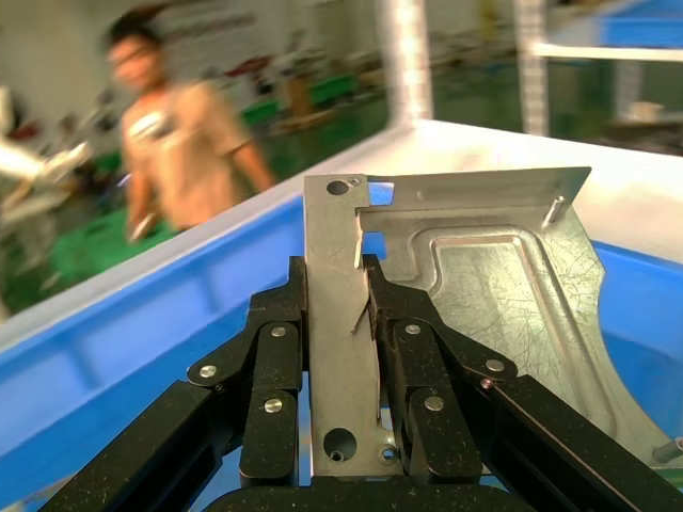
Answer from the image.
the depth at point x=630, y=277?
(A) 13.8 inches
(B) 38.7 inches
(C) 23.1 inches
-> (A) 13.8 inches
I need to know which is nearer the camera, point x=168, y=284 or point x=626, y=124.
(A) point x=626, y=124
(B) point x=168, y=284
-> (B) point x=168, y=284
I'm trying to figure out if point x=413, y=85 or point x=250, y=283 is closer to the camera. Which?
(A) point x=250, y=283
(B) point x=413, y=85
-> (A) point x=250, y=283
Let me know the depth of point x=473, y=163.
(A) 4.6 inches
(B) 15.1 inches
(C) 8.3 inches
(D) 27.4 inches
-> (D) 27.4 inches
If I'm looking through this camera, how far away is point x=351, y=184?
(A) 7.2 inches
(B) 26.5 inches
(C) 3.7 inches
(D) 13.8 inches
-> (A) 7.2 inches
